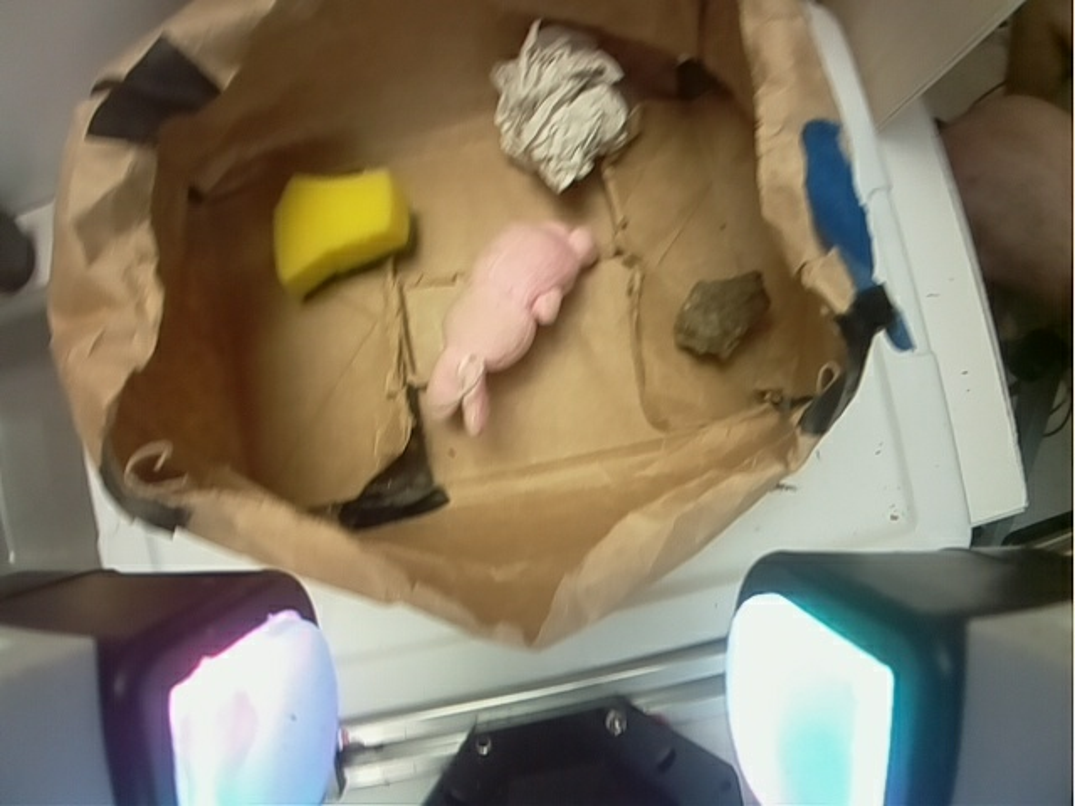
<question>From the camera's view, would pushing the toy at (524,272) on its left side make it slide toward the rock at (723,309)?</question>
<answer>Yes</answer>
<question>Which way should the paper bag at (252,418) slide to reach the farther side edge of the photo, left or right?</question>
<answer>Right</answer>
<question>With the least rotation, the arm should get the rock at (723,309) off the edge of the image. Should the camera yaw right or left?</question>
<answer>Left</answer>
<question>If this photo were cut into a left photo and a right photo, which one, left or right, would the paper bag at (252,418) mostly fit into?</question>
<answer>Left</answer>
